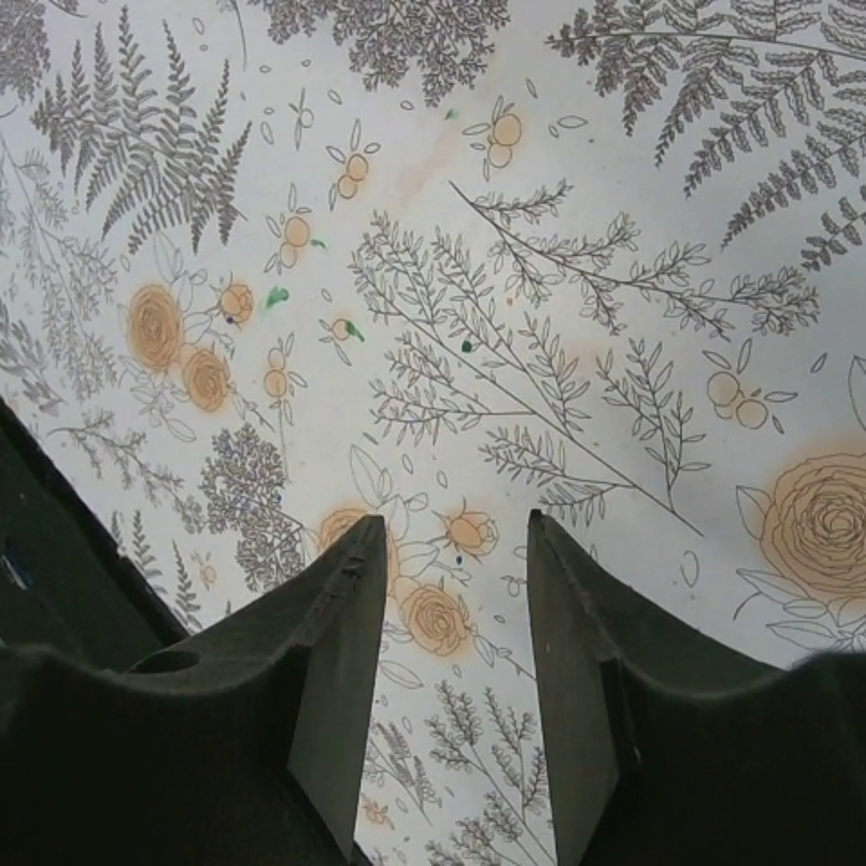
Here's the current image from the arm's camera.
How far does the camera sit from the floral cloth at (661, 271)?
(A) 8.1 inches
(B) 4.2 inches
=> A
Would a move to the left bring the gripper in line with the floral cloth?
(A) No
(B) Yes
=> A
